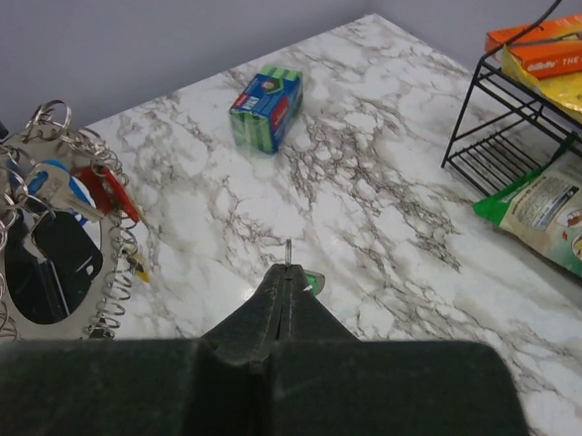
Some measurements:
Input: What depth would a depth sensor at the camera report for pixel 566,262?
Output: ~40.5 cm
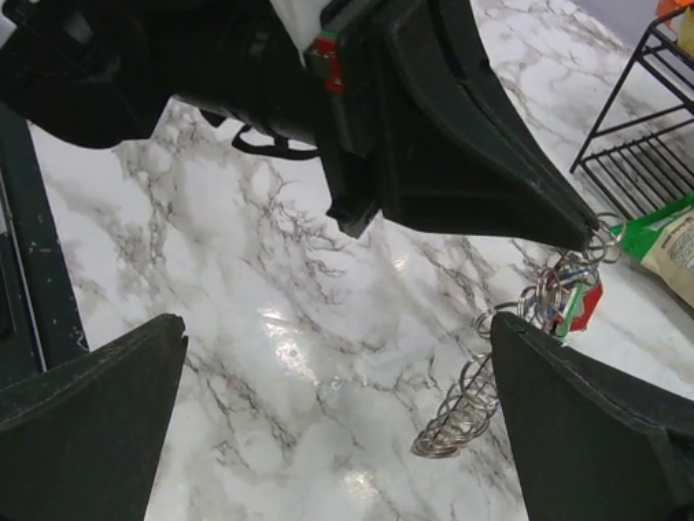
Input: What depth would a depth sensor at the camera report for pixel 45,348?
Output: ~43.6 cm
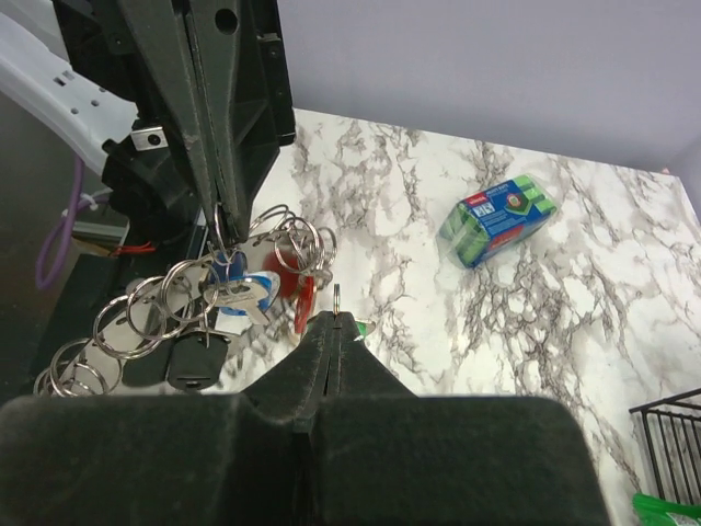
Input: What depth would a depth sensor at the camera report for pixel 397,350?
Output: ~48.8 cm
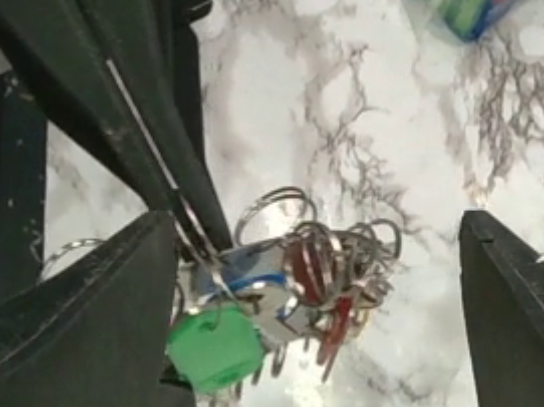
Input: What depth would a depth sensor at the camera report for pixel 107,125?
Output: ~18.8 cm
